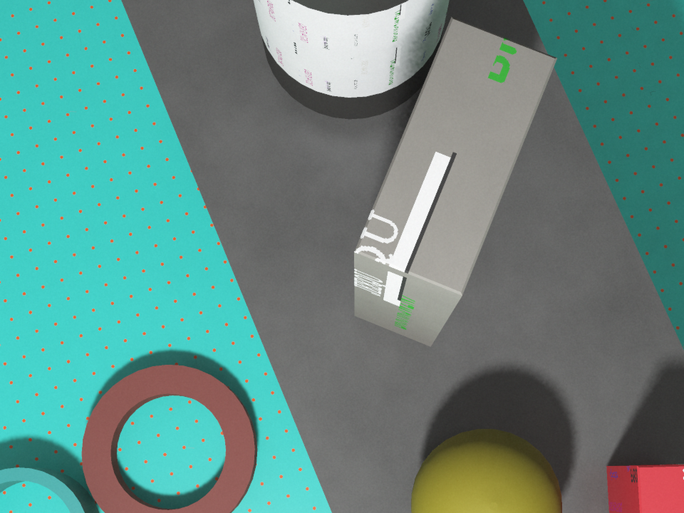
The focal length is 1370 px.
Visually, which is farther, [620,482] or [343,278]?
[343,278]

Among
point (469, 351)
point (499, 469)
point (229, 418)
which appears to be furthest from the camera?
point (229, 418)

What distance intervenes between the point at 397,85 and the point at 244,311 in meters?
0.344

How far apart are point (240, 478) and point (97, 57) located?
0.314 metres

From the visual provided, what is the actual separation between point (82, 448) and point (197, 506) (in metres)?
0.085

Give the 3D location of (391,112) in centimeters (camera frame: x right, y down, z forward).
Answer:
(2.4, -7.0, 66.9)

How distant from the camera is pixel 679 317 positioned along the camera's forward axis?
0.936 metres

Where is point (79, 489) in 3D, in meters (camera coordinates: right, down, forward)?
(-0.173, 0.154, 0.903)

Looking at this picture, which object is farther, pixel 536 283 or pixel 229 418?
pixel 229 418

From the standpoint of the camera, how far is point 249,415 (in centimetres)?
92.8

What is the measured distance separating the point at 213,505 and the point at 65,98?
0.996 feet

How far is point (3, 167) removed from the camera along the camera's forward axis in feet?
3.137

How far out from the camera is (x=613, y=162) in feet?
3.126

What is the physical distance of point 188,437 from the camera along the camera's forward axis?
926mm

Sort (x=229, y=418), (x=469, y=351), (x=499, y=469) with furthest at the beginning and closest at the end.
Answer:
(x=229, y=418)
(x=469, y=351)
(x=499, y=469)

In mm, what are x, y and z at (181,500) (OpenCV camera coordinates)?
(-108, 164, 920)

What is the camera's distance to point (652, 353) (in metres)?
0.650

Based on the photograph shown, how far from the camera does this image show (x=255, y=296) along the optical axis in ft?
2.152

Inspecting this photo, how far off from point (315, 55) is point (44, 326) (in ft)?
1.423

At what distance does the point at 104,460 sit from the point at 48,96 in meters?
0.260

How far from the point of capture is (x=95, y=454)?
35.49 inches

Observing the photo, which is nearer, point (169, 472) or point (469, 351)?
point (469, 351)

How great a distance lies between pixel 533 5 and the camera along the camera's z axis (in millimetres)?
971
